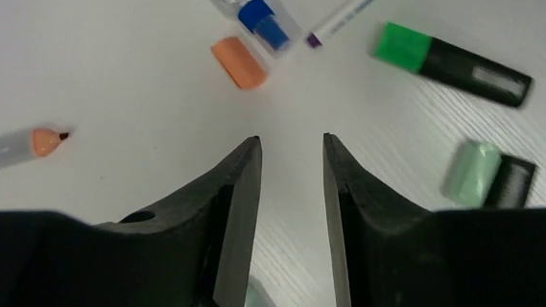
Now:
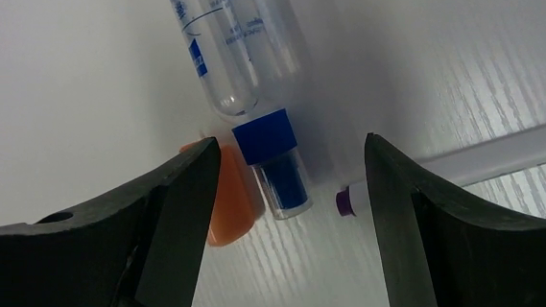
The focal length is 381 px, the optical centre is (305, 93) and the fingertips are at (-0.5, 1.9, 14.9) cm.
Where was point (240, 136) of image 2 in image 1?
[242, 15]
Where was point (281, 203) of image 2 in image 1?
[274, 48]
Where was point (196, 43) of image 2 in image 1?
out of view
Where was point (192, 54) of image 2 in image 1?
out of view
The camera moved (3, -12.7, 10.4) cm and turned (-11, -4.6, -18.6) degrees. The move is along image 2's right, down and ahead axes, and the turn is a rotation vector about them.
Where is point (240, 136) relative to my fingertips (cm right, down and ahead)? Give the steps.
Match in image 1: (242, 15)
Lens distortion: small
With the camera's turn undone = (242, 15) rotated by (11, 4.6, 18.6) degrees = (312, -76)
Shift in y = -76 − 136 = -212 px
Pixels from centre = -76 − 93 = -169 px
Depth = (focal length × move down − pixels from centre × move ahead) ÷ shift = (381 × (-12.7) − (-169) × 10.4) ÷ (-212) = (-4838.7 − (-1757.6)) ÷ (-212) = -3081.1 ÷ (-212) = 14.5 cm
Right of the camera = (x − centre x) × depth ÷ focal length = (240 − 305) × 14.5 ÷ 381 = -2.5 cm
Down from the camera = (y − centre y) × depth ÷ focal length = (136 − 93) × 14.5 ÷ 381 = 1.6 cm
From the fingertips = (right, down, depth) − fingertips = (-2.5, 1.6, 14.5) − (-0.5, 1.9, 14.9) = (-2.0, -0.3, -0.4) cm
Would closing now pinch that exact spot? yes
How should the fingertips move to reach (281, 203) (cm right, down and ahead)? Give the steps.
Match in image 1: (274, 48)
Lens distortion: small
With the camera's turn undone = (274, 48) rotated by (11, 4.6, 18.6) degrees = (332, -30)
Shift in y = -30 − 203 = -233 px
Pixels from centre = -30 − 93 = -123 px
Depth = (focal length × move down − pixels from centre × move ahead) ÷ shift = (381 × (-12.7) − (-123) × 10.4) ÷ (-233) = (-4838.7 − (-1279.2)) ÷ (-233) = -3559.5 ÷ (-233) = 15.3 cm
Right of the camera = (x − centre x) × depth ÷ focal length = (281 − 305) × 15.3 ÷ 381 = -1.0 cm
Down from the camera = (y − centre y) × depth ÷ focal length = (203 − 93) × 15.3 ÷ 381 = 4.4 cm
From the fingertips = (right, down, depth) − fingertips = (-1.0, 4.4, 15.3) − (-0.5, 1.9, 14.9) = (-0.5, 2.5, 0.4) cm
Would closing now pinch that exact spot? no
